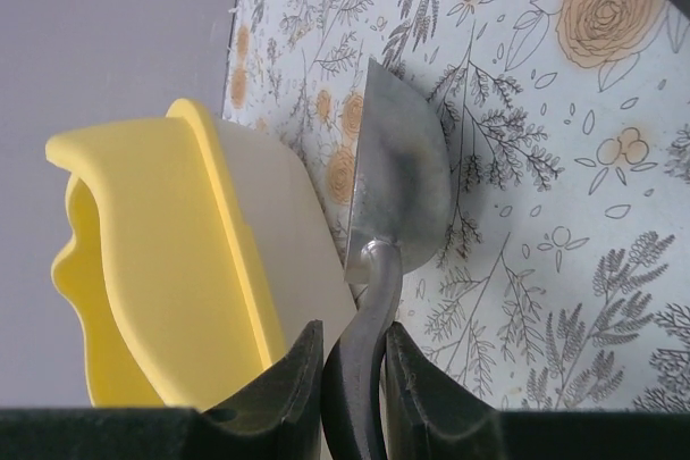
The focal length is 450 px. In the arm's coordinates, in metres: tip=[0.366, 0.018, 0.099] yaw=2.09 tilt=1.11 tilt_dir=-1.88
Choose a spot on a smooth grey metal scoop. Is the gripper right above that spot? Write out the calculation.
Smooth grey metal scoop: pixel (402, 202)
Spot straight below the gripper: (521, 301)
Offset right in the image ~ -0.016 m
Offset up in the image ~ 0.043 m
Image right, in the arm's axes = (cos(yaw), sin(yaw)) = (cos(2.09), sin(2.09)) = (-0.496, 0.868)
Image up, in the arm's axes = (-sin(yaw), cos(yaw)) = (-0.868, -0.496)
Move = offset right * image right + offset up * image up = -0.016 * (-0.496, 0.868) + 0.043 * (-0.868, -0.496) = (-0.029, -0.035) m
Goal = tip + move = (0.366, 0.018) + (-0.029, -0.035) = (0.337, -0.017) m
Distance to move = sqrt((-0.029)**2 + (-0.035)**2) = 0.045 m
Lined up (within 0.02 m)? 0.045 >= 0.02, so no
